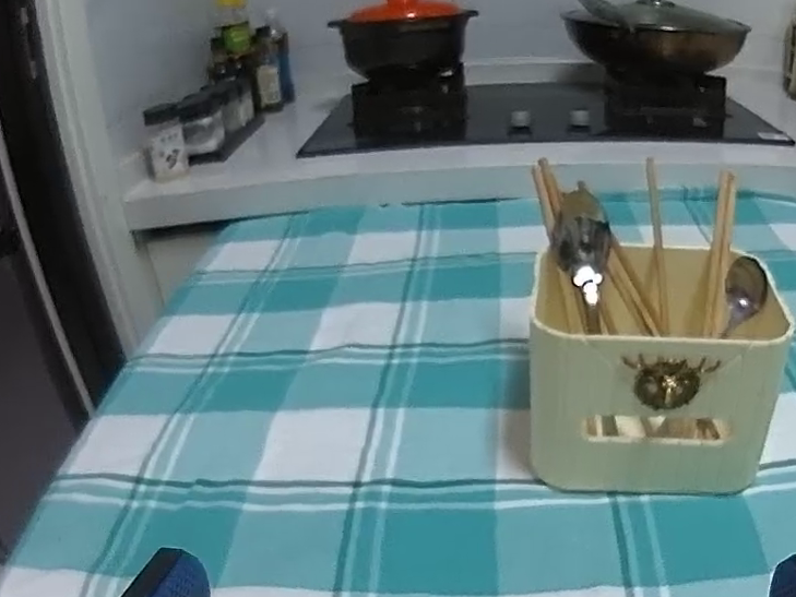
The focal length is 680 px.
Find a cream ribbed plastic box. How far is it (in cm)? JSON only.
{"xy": [627, 413], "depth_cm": 39.5}
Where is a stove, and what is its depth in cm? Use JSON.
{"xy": [383, 112], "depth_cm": 100.1}
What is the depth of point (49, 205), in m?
0.757
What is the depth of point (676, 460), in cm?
41.2
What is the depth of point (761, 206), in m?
0.819
